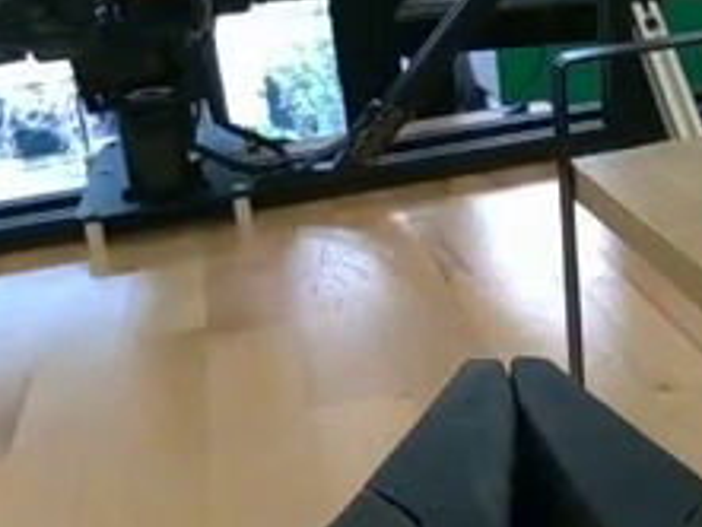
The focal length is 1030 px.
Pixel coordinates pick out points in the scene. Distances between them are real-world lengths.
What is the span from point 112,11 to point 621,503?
2.002ft

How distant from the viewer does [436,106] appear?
91.7 cm

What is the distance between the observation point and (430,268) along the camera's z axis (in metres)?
0.63

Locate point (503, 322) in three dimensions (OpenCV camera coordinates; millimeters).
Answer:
(82, 31, 549)

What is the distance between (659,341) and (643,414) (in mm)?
70

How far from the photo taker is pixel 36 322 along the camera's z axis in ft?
2.09

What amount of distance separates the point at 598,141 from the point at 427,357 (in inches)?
14.00

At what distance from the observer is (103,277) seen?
0.69 meters

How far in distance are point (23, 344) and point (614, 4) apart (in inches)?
19.38

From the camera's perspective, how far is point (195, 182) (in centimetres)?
77.4

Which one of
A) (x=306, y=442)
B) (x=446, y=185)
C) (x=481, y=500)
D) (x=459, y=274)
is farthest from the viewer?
(x=446, y=185)

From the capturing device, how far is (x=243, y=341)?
0.57 meters

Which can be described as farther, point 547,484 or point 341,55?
point 341,55

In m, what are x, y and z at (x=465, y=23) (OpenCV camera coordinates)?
(0.085, -0.177, 0.750)

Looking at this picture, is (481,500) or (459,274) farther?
(459,274)

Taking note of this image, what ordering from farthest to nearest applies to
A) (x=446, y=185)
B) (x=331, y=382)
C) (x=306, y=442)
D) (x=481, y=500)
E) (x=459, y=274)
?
1. (x=446, y=185)
2. (x=459, y=274)
3. (x=331, y=382)
4. (x=306, y=442)
5. (x=481, y=500)

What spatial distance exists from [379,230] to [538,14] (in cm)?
50.3

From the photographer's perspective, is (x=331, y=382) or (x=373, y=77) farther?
(x=373, y=77)

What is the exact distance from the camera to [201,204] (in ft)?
2.50

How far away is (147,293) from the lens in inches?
25.90

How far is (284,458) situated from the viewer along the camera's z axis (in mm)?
457

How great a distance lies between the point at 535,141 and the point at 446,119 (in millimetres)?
112

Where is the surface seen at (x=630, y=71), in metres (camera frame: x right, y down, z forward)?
(0.220, -0.151, 0.792)
